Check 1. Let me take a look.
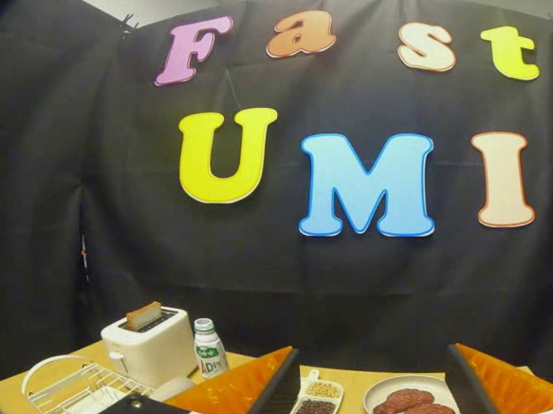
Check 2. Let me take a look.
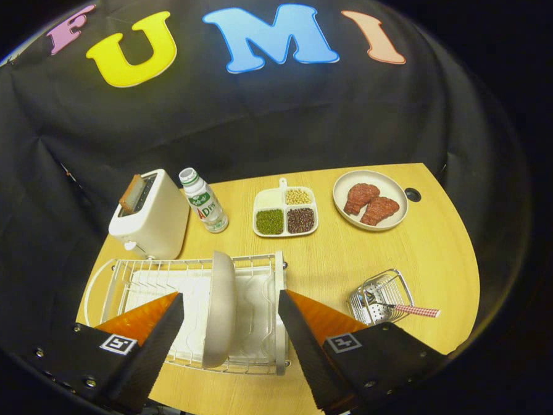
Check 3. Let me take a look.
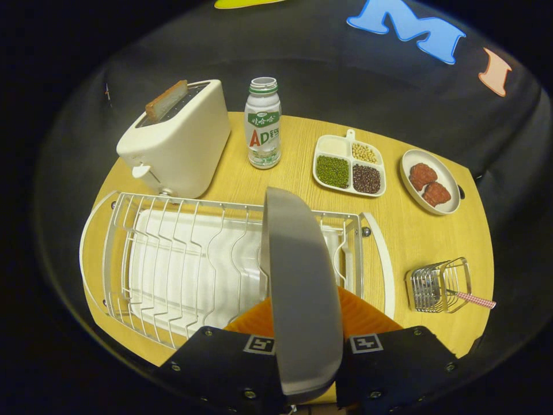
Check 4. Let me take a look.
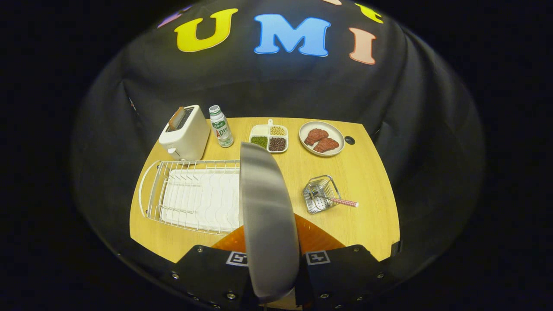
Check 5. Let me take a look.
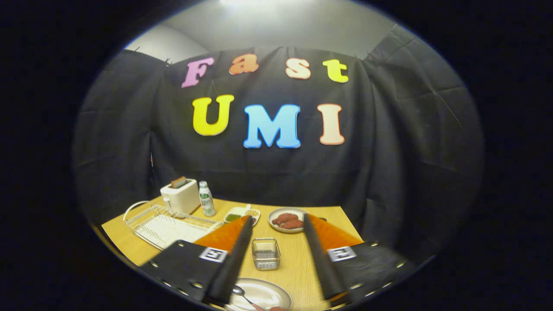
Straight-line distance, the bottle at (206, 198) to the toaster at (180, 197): 132 mm.
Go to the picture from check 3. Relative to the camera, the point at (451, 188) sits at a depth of 338 mm.
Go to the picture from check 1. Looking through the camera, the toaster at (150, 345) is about 513 mm away.
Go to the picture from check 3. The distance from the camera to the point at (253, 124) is 256 mm.
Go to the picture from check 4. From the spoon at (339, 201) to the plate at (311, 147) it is 289 mm.
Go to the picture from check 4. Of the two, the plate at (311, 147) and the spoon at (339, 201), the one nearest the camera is the spoon.
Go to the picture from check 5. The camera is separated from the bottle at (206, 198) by 564 mm.
